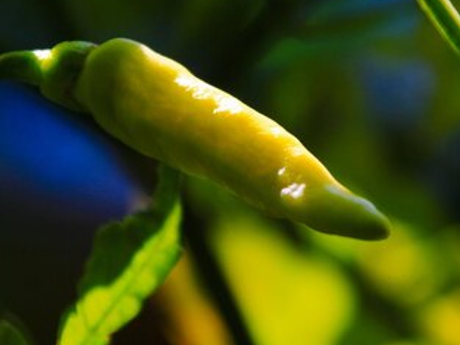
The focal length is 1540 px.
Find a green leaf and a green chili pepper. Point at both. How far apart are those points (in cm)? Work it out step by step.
Green leaf: at (115, 285), depth ≈ 18.5 cm
Green chili pepper: at (216, 138), depth ≈ 15.5 cm
Difference in the image plane ≈ 2.2 cm
Depth difference = 18.5 - 15.5 = 3.0 cm
Straight-line distance = sqrt(difference in the image plane^2 + depth difference^2) = sqrt(2.2^2 + 3.0^2) = 3.7 cm
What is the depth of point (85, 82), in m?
0.169
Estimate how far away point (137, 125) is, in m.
0.163
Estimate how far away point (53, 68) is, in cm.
17.1
